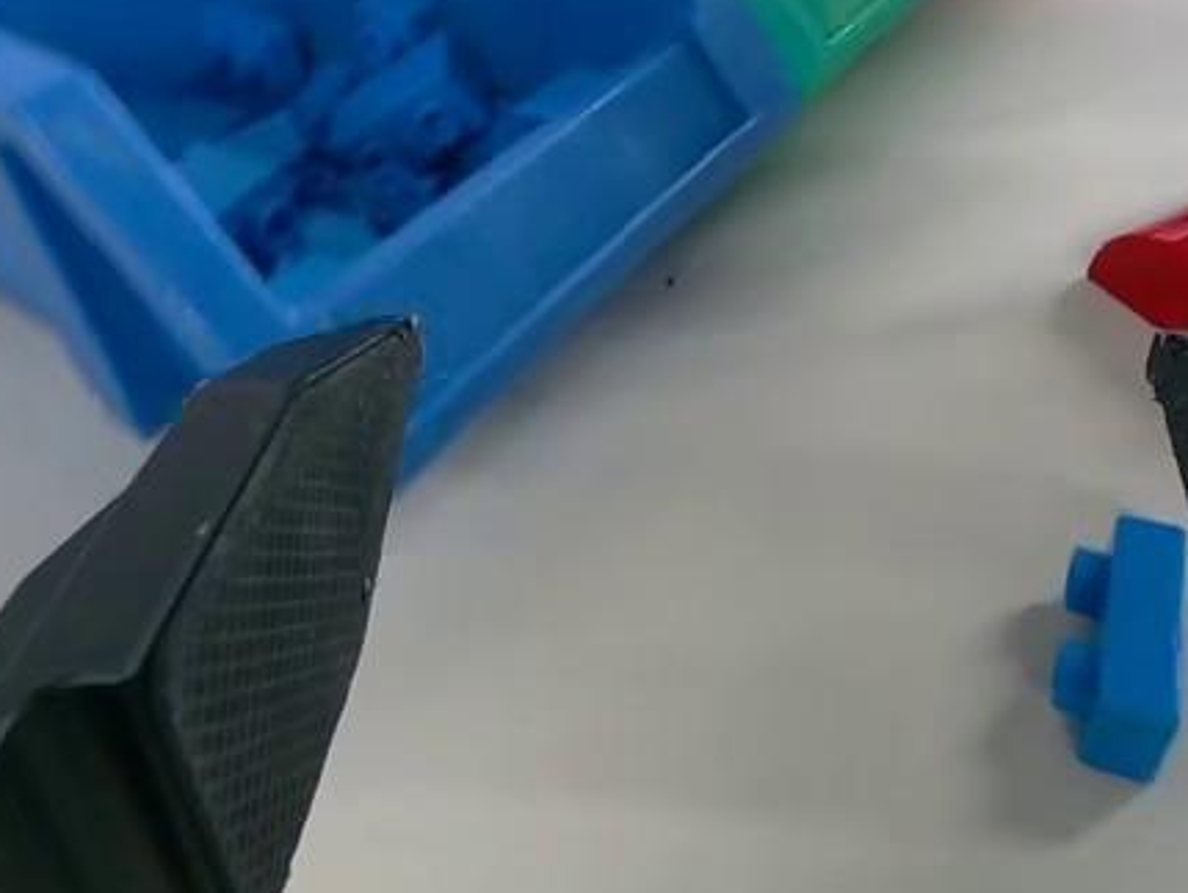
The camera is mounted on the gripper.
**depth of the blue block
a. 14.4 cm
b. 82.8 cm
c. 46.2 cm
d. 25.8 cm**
a. 14.4 cm

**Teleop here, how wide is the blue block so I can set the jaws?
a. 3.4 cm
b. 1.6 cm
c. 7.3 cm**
b. 1.6 cm

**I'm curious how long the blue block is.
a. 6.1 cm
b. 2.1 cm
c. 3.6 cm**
c. 3.6 cm

